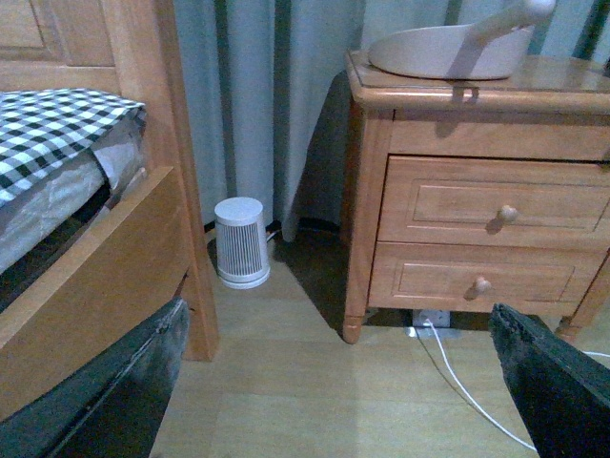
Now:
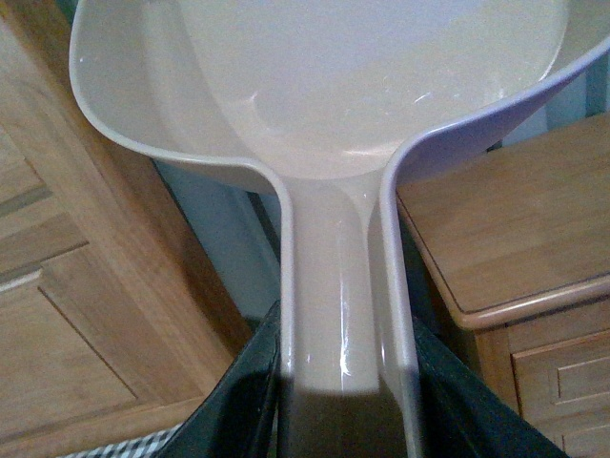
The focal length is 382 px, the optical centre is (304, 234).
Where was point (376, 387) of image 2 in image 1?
moved
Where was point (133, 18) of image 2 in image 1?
out of view
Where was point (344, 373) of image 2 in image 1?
out of view
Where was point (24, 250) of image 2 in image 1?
out of view
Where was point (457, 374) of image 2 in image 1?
on the gripper
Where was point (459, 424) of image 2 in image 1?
on the gripper
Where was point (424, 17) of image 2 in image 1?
out of view
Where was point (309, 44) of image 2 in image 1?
out of view
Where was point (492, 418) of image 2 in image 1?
on the gripper
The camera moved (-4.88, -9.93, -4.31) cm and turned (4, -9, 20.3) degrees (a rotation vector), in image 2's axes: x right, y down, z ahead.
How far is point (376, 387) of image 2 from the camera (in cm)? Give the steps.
Match in image 1: it moved, so can't triangulate
Estimated depth ≈ 8.0 cm
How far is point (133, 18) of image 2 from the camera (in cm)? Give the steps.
Match in image 1: out of view, so can't triangulate
Estimated depth ≈ 19.0 cm
